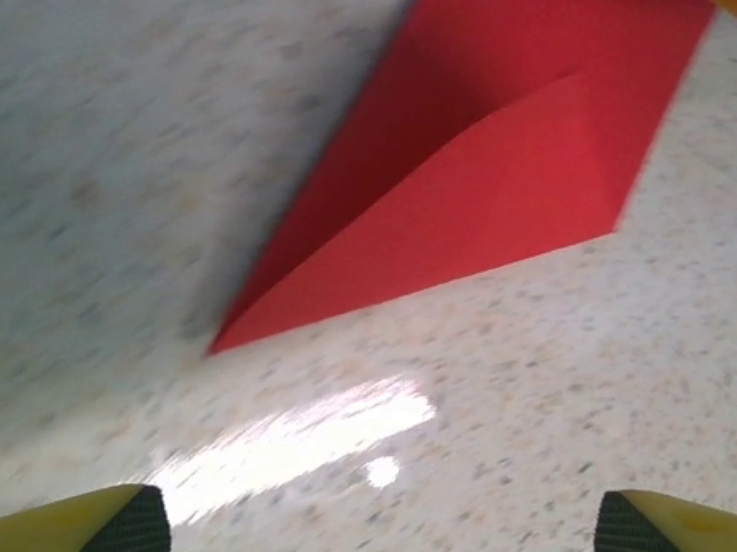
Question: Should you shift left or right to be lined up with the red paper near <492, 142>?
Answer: right

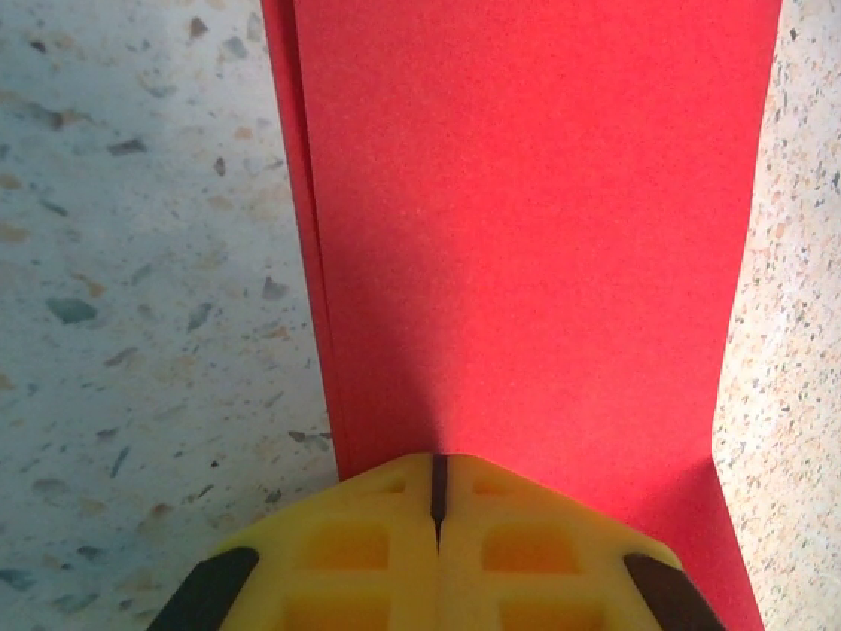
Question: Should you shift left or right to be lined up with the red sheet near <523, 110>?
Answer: right

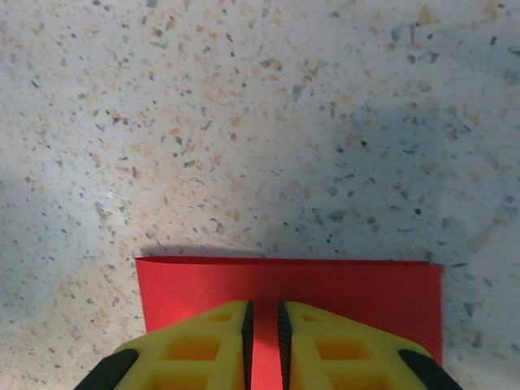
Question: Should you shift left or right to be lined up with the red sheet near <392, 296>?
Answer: right

